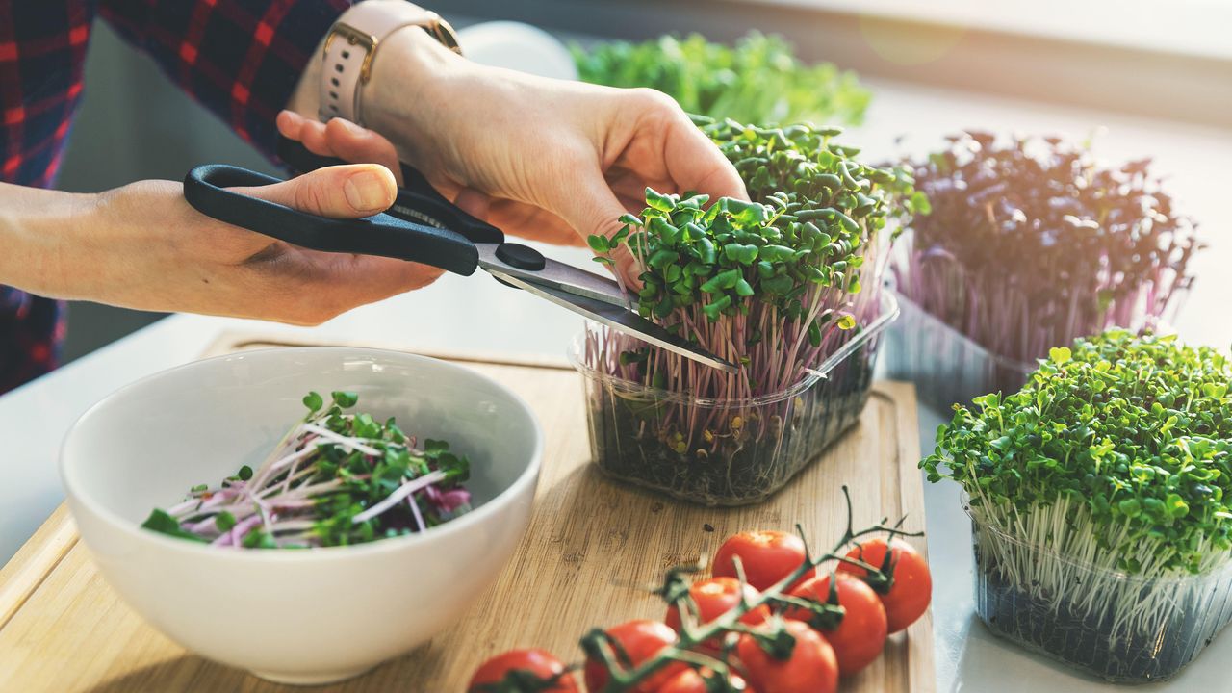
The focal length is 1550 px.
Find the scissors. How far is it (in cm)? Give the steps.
Position in the image: (423, 242)
Edge pixels: (192, 171), (734, 368)
Size in pixels = √((734 − 192)² + (368 − 171)²) = 577 px
Real size ≈ 20.8 cm
Depth = focal length × real size / size in pixels = 1550 × 20.8 / 577 = 55.9 cm
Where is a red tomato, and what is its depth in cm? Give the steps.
Position in the image: (795, 667)
Edge pixels: (740, 661), (838, 666)
Size in pixels = √((838 − 740)² + (666 − 661)²) = 98 px
Real size ≈ 2.9 cm
Depth = focal length × real size / size in pixels = 1550 × 2.9 / 98 = 45.9 cm
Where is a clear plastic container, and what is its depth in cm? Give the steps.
Position in the image: (729, 426)
Edge pixels: (593, 454), (866, 397)
Size in pixels = √((866 − 593)² + (454 − 397)²) = 279 px
Real size ≈ 10.8 cm
Depth = focal length × real size / size in pixels = 1550 × 10.8 / 279 = 60.0 cm
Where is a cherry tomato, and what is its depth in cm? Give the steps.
Position in the image: (853, 622)
Edge pixels: (813, 578), (876, 657)
Size in pixels = √((876 − 813)² + (657 − 578)²) = 101 px
Real size ≈ 3.2 cm
Depth = focal length × real size / size in pixels = 1550 × 3.2 / 101 = 49.1 cm
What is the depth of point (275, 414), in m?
0.564
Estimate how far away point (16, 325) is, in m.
0.769
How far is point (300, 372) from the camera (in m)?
0.562
